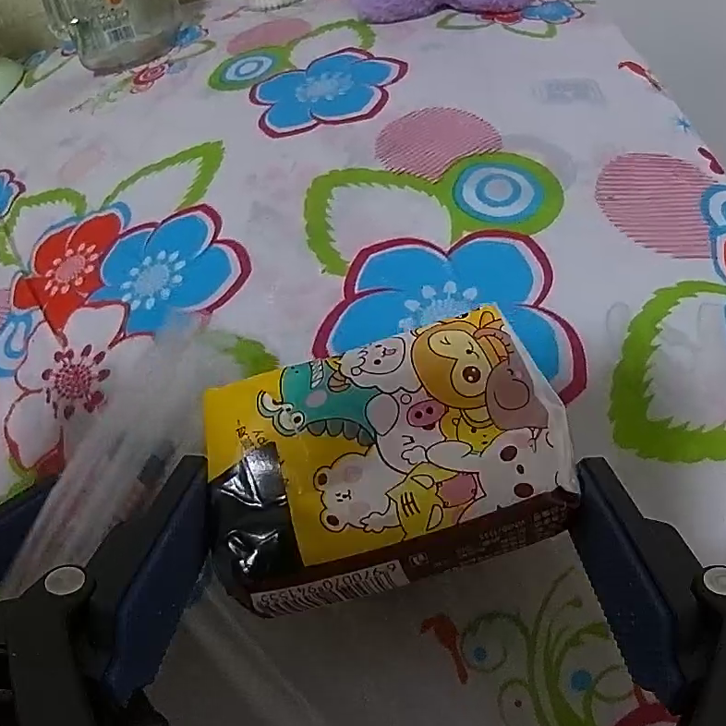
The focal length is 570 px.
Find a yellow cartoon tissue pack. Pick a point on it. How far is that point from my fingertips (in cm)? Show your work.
Where the fingertips would meet: pixel (398, 475), depth: about 12.9 cm
Yellow cartoon tissue pack: pixel (380, 466), depth: about 10.6 cm
Forward = object depth - fingertip depth = 10.6 - 12.9 = -2.3 cm
Right of the fingertips: about -0.4 cm
Down from the fingertips: about -0.8 cm
Distance = sqrt(forward^2 + right^2 + down^2) = sqrt((-2.3)^2 + (-0.4)^2 + (-0.8)^2) = 2.5 cm
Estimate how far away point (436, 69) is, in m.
0.281
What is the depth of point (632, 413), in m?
0.146
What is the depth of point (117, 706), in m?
0.058
